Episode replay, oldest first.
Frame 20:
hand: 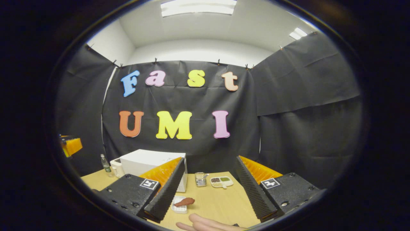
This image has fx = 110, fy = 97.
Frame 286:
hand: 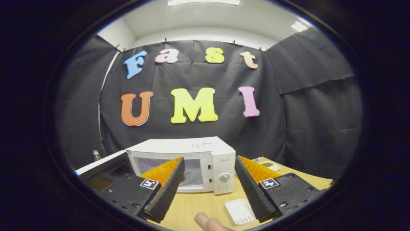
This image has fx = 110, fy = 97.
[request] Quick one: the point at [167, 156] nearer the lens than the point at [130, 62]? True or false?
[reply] true
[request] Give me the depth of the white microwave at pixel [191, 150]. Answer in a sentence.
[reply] The range from the camera to the white microwave at pixel [191, 150] is 13.9 inches.
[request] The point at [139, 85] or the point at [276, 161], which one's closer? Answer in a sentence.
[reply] Between the point at [276, 161] and the point at [139, 85], the one more in the foreground is the point at [139, 85].
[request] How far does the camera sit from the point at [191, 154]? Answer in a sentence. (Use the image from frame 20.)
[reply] In camera coordinates, the point at [191, 154] has a depth of 36.8 inches.
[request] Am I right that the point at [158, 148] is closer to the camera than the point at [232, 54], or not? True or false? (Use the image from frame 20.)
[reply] true
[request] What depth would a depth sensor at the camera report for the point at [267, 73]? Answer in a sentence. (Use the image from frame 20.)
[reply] Relative to the camera, the point at [267, 73] sits at a depth of 35.6 inches.
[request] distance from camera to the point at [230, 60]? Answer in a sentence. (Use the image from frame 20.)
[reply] The point at [230, 60] lies at roughly 47.4 inches from the camera.
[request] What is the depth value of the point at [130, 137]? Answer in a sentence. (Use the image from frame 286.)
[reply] Seen from the camera, the point at [130, 137] lies at a depth of 24.1 inches.
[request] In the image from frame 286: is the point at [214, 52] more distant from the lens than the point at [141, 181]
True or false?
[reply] true
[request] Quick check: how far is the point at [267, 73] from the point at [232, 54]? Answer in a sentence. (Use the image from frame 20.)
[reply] The Euclidean distance from the point at [267, 73] to the point at [232, 54] measures 37.0 inches.
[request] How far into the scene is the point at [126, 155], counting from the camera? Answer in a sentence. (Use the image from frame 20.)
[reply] The distance from the camera to the point at [126, 155] comes out to 20.6 inches.
